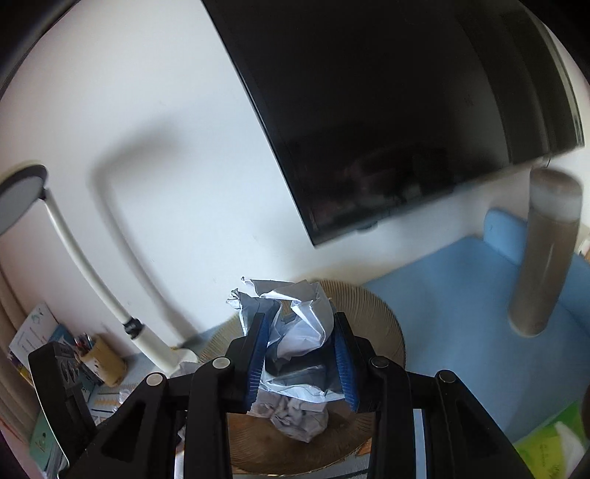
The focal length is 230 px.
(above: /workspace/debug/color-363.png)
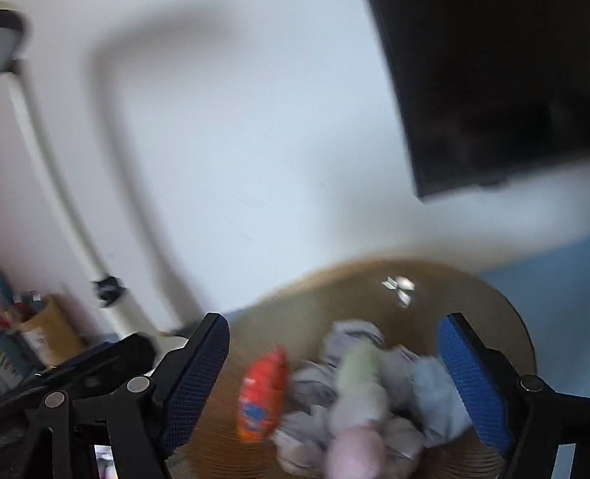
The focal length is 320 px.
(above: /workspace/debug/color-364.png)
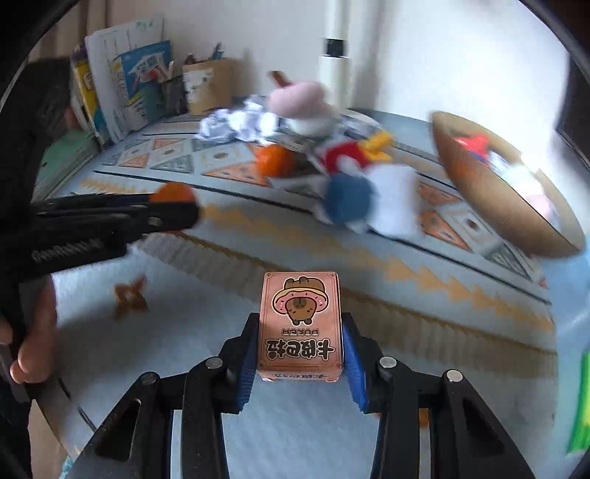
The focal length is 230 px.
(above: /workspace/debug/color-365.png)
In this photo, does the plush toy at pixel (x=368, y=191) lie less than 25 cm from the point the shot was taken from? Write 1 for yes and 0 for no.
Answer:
1
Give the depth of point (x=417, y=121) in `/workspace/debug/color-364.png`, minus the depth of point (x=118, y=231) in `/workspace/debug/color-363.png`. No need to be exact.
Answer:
-10 cm.
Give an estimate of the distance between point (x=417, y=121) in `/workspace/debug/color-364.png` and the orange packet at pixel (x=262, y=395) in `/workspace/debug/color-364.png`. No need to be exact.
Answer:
24 cm.
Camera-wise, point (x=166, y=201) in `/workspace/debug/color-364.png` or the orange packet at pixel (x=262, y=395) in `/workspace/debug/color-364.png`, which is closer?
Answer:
The orange packet at pixel (x=262, y=395) in `/workspace/debug/color-364.png`.
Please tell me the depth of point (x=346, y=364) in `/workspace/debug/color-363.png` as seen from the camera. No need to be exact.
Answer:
8 cm.
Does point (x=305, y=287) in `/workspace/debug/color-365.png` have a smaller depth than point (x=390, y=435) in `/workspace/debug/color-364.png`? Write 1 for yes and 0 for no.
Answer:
1
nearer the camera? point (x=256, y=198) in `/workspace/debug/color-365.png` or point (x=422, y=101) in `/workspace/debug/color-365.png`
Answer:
Point (x=256, y=198) in `/workspace/debug/color-365.png`.
